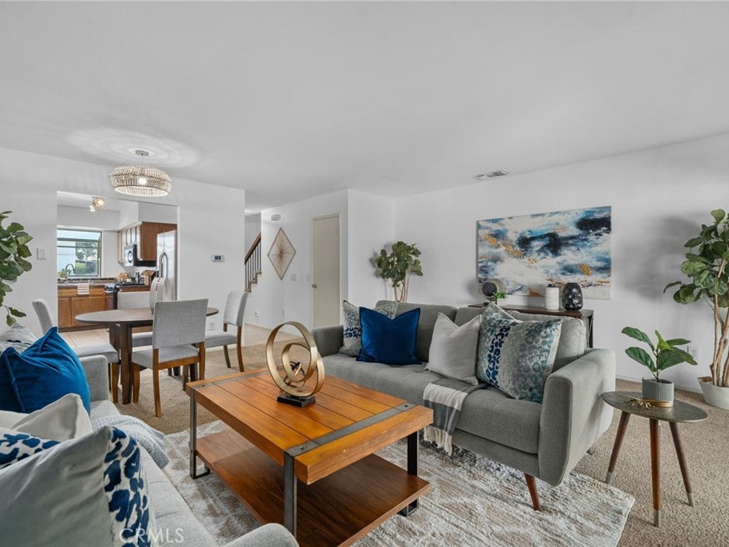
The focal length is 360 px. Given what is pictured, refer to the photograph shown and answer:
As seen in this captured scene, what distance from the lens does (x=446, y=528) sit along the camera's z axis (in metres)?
1.59

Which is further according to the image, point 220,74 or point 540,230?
point 540,230

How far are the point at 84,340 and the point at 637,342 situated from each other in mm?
7821

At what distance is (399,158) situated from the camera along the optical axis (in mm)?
3976

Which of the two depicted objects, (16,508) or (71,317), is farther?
(71,317)

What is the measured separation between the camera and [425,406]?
7.02 feet

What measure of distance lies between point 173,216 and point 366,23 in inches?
259

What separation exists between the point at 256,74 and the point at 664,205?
4.01 m

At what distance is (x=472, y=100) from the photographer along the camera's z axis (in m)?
2.65

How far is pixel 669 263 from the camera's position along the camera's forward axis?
12.0 feet

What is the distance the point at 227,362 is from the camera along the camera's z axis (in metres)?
4.01

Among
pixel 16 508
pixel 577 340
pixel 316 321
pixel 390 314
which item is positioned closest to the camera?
pixel 16 508

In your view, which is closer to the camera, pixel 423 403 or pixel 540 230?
pixel 423 403

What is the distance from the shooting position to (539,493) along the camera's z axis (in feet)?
6.09

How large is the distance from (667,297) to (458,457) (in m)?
3.00

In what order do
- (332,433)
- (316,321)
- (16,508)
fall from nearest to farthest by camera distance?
(16,508), (332,433), (316,321)

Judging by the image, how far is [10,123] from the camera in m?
2.92

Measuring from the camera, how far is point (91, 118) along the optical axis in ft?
9.23

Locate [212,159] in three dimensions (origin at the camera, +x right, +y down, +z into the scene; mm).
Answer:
(-1704, -1272, 3892)

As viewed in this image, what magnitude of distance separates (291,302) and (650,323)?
5.03 meters

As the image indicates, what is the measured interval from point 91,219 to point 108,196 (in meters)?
4.51

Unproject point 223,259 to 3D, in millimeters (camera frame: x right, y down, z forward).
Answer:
(-2097, -208, 5175)

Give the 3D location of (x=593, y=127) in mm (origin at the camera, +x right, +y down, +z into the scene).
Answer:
(1985, -1278, 3178)
